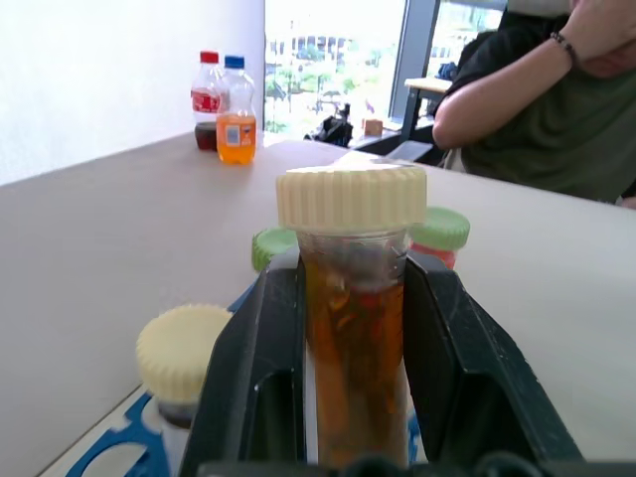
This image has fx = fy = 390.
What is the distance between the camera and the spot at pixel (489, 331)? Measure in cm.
The spot at pixel (489, 331) sits about 6.5 cm away.
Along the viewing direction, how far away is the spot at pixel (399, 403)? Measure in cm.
9.0 cm.
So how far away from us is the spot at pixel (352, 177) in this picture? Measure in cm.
7.2 cm or so.
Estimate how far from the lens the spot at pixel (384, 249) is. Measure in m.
Around 0.079 m.
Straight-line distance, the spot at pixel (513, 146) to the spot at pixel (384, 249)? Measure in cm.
85.1 cm or so.
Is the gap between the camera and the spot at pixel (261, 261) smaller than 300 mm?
Yes
